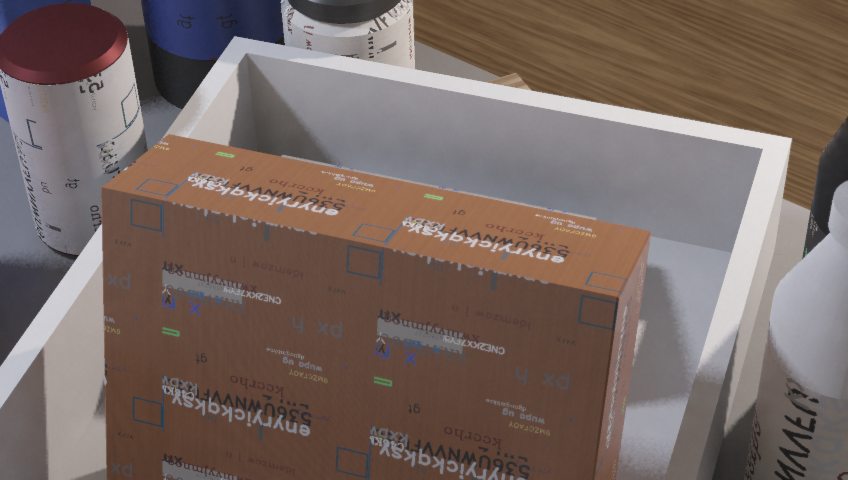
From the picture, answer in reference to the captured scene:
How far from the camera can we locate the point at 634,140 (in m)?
0.855

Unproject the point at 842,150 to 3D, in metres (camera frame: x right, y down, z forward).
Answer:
(0.174, -0.037, 0.705)

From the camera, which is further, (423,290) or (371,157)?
(371,157)

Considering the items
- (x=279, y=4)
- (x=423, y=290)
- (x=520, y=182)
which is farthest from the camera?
(x=279, y=4)

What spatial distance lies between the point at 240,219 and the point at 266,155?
0.197ft

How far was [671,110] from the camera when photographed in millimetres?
2255

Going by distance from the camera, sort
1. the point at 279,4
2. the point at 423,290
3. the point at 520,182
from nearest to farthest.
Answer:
the point at 423,290 → the point at 520,182 → the point at 279,4

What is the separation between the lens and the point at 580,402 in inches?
25.27

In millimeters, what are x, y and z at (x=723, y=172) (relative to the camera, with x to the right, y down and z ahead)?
(150, -34, 849)

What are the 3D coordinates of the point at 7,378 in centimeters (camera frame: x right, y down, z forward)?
(-18.0, 6.0, 73.1)

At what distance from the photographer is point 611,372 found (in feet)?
2.099

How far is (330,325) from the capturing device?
2.178 feet

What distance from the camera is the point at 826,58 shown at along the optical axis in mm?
2331

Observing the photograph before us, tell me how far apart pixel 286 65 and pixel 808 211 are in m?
0.290

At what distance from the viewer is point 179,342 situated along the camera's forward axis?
69.1cm

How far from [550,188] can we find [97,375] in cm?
25.6

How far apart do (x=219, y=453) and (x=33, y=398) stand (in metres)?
0.096

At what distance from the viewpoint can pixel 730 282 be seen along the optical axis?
0.763m

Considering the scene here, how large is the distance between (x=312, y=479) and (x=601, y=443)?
124 mm

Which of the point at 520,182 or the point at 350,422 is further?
the point at 520,182

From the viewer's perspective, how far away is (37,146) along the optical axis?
0.845 m

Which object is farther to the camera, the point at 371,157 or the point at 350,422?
the point at 371,157

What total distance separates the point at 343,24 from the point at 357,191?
22.8 cm
